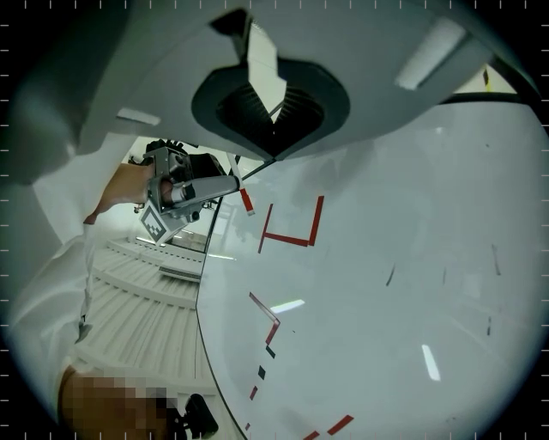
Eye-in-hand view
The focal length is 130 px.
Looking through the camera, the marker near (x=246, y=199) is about 191 mm away.
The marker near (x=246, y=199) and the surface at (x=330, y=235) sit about 130 mm from each other.
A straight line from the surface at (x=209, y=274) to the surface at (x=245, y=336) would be 481 mm long.
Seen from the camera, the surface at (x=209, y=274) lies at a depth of 633 mm.
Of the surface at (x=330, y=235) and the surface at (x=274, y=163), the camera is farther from the surface at (x=274, y=163).
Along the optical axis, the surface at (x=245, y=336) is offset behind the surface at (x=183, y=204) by 75 mm.
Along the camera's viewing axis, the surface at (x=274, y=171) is 357 mm out.
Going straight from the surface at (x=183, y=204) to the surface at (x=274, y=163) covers 286 mm.
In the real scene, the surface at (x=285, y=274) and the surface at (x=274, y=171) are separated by 275 mm, point to point.
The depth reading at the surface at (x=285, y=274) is 212 mm.
